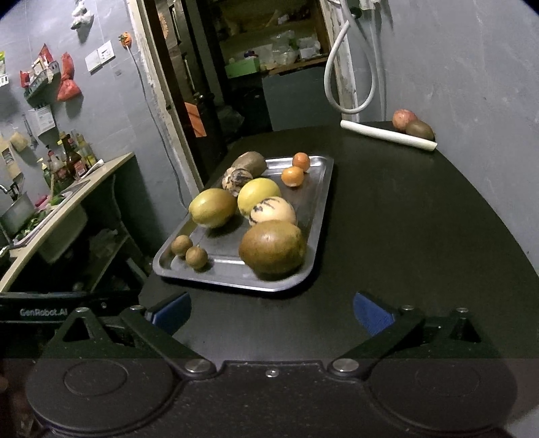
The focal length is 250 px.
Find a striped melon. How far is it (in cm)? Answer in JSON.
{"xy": [272, 211], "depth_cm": 27.2}
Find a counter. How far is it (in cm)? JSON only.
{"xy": [78, 197], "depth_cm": 71.8}
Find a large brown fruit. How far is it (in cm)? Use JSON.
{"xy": [272, 248], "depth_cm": 22.7}
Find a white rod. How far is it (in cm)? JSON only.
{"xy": [387, 134], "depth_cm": 47.2}
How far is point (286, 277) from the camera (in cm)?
25.1
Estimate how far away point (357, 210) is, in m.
0.325
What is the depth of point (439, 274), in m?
0.215
